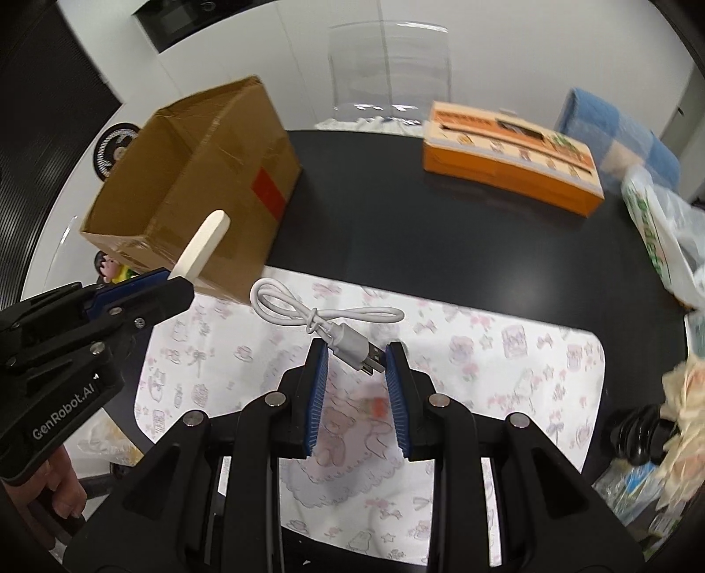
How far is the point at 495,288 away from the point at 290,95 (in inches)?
55.03

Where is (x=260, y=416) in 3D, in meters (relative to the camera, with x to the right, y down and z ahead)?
(-0.027, 0.040, 0.069)

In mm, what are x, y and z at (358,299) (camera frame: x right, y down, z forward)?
(6, 26, 379)

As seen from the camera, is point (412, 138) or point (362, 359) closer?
point (362, 359)

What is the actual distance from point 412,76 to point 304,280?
3.069 feet

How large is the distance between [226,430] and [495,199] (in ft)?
1.554

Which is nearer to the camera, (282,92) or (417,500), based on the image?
(417,500)

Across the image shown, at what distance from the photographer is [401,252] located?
0.394 m

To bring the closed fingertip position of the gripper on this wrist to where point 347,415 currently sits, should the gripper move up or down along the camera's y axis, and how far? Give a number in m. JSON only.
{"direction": "down", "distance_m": 0.140}

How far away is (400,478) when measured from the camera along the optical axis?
28.0 centimetres

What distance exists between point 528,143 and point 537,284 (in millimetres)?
248

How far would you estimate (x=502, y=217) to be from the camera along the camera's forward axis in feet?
1.271

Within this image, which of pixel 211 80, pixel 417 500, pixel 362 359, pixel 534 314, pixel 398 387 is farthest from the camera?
pixel 211 80

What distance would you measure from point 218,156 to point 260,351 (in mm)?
275

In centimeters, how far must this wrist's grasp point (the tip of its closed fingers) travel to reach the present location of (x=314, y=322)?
2.7

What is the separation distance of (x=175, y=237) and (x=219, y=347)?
0.214m

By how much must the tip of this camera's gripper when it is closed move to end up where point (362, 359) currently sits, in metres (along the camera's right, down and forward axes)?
(0.003, 0.003, 0.003)

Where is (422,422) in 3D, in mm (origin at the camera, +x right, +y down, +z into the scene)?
(21, 43, 72)

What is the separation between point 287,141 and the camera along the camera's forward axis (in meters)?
0.419

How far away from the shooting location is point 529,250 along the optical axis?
1.181 ft

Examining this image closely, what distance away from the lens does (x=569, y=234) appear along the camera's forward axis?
357 millimetres

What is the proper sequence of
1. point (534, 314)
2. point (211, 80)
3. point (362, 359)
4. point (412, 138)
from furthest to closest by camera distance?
point (211, 80), point (412, 138), point (534, 314), point (362, 359)

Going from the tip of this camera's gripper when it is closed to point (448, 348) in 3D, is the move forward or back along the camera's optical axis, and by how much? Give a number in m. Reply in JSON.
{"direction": "forward", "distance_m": 0.205}

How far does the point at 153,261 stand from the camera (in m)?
0.257

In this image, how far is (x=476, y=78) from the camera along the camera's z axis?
805 mm

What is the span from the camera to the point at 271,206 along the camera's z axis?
0.413 metres

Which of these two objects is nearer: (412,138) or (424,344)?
(424,344)
